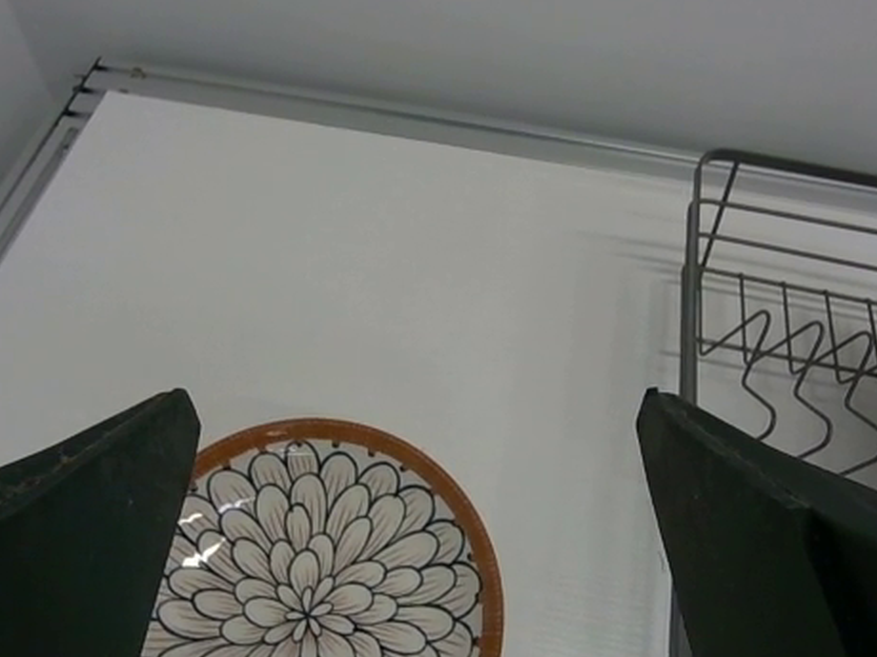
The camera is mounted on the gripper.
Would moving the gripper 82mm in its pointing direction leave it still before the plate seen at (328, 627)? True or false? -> false
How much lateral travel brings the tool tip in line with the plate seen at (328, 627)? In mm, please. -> 56mm left
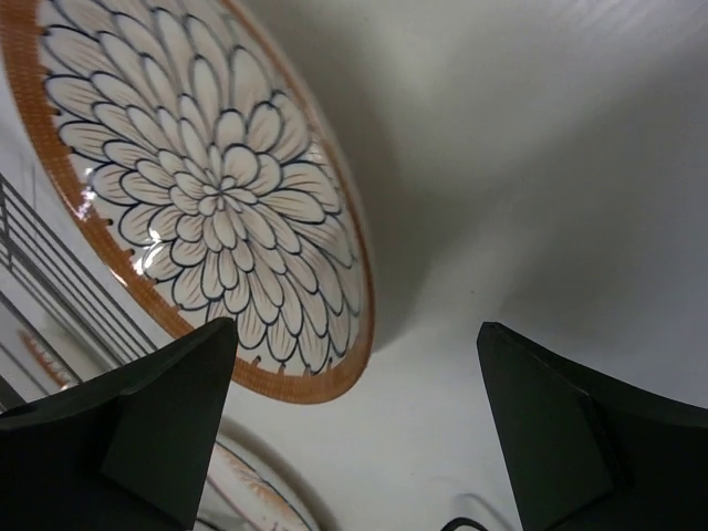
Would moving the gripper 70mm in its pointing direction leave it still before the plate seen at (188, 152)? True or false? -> true
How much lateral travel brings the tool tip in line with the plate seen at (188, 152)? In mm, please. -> 77mm left
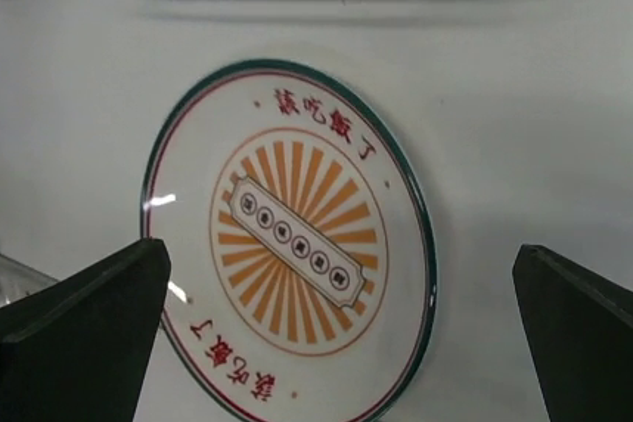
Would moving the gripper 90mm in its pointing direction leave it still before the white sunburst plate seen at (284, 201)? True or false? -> true
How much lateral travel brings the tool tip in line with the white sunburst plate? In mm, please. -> 31mm left
